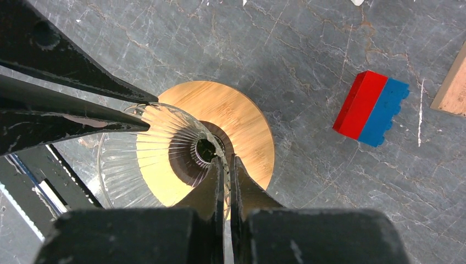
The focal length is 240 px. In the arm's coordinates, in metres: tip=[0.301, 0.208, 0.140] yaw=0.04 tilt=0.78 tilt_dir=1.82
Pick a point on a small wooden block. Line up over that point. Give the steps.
Small wooden block: at (449, 102)
Spot straight below the gripper: (239, 148)
Error right in the picture ≈ 0.186 m
Error up in the picture ≈ 0.035 m
Picture right, in the arm's axes = (cos(yaw), sin(yaw)) = (cos(0.04), sin(0.04)) = (0.999, 0.040)
Picture up, in the arm's axes = (-sin(yaw), cos(yaw)) = (-0.040, 0.999)
Move = error right · picture right + error up · picture up = 0.186 · (0.999, 0.040) + 0.035 · (-0.040, 0.999) = (0.184, 0.042) m
Goal = tip + move = (0.301, 0.208) + (0.184, 0.042) = (0.485, 0.250) m
Length of the move = √(0.184² + 0.042²) = 0.189 m
Lined up to begin with (within 0.02 m)? 0.189 ≥ 0.02, so no
